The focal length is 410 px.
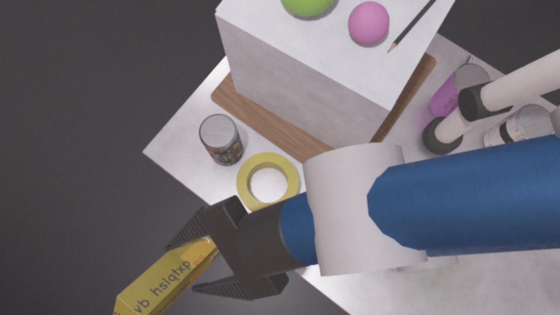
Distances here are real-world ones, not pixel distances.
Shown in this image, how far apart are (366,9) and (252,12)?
0.164m

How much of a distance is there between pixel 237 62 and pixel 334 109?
190mm

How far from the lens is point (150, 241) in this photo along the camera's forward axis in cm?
162.1

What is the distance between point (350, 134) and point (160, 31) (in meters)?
1.454

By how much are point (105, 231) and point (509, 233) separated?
5.337ft

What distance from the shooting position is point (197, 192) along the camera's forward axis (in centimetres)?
78.7

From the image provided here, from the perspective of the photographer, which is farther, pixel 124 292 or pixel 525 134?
pixel 525 134

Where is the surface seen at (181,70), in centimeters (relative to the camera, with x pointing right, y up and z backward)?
(-44.0, 39.0, -181.5)

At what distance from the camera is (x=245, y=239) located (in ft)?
1.390

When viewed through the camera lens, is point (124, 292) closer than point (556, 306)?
Yes

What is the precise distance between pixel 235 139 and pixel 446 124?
1.230 feet

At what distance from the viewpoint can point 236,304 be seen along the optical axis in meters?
1.556

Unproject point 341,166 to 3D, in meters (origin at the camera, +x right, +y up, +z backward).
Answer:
(0.053, -0.008, -0.347)

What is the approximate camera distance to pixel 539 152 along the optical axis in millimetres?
256

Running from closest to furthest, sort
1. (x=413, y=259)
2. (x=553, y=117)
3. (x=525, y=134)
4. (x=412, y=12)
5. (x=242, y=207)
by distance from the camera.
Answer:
1. (x=553, y=117)
2. (x=413, y=259)
3. (x=242, y=207)
4. (x=412, y=12)
5. (x=525, y=134)

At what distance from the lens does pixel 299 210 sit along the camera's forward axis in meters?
0.385

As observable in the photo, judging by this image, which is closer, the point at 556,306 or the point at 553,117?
the point at 553,117

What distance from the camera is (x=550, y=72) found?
1.495 feet

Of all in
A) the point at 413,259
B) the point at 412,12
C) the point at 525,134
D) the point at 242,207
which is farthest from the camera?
the point at 525,134

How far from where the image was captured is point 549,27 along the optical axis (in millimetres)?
1855

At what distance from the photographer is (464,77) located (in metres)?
0.713

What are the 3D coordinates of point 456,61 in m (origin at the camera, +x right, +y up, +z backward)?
(0.372, 0.202, -0.855)

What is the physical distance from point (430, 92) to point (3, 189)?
1.702 metres
